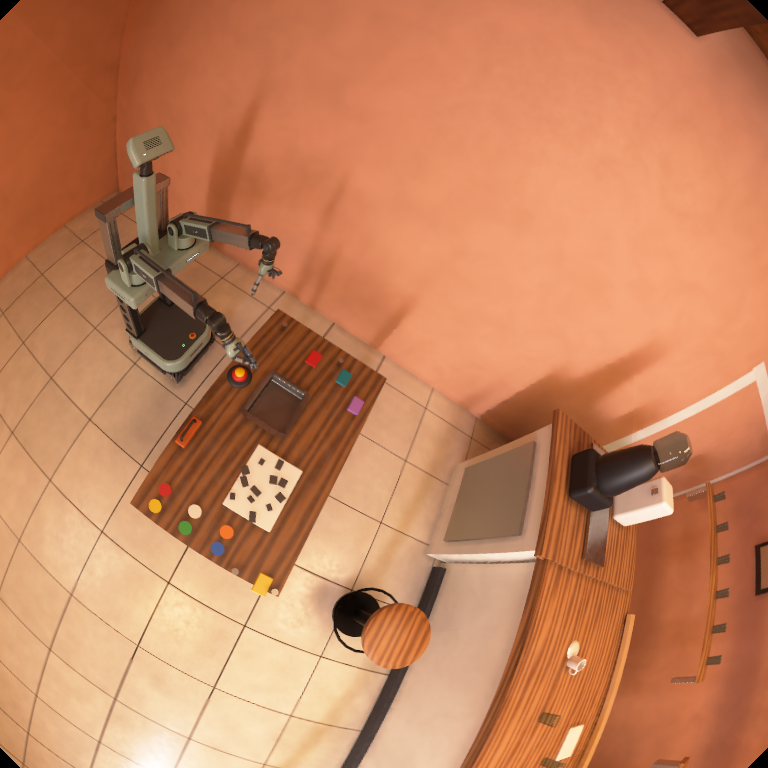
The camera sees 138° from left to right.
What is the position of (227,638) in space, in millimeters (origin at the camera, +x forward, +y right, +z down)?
(1377, -982, 1597)

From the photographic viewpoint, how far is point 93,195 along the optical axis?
6.633 ft

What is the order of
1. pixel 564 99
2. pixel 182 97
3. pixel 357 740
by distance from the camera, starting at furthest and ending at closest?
pixel 182 97
pixel 357 740
pixel 564 99

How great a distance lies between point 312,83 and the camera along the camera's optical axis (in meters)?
1.258

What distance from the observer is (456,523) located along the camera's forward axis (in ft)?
6.847

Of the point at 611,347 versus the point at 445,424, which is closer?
the point at 611,347

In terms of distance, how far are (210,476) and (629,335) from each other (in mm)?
2585

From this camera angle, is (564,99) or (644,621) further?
(644,621)

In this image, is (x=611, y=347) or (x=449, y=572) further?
(x=449, y=572)

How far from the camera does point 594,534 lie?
145.1 cm

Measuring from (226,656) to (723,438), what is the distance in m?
4.520

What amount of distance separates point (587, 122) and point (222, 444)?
230.4 cm

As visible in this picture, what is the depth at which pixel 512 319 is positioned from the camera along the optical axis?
2.092m

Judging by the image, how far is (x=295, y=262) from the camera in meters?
2.426

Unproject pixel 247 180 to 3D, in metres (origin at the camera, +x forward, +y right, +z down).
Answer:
(1.931, -1.041, -1.551)

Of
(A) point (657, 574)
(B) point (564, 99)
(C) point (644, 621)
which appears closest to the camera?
(B) point (564, 99)

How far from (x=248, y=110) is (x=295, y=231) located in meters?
1.033

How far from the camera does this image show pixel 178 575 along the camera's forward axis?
1440 mm

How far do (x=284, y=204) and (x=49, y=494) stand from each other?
268.5 cm

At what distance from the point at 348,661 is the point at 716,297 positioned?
11.343ft

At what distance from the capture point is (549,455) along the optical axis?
1658 millimetres

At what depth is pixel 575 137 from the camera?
1.061 m

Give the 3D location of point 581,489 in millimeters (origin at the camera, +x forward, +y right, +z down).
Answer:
(1431, 1068, 571)
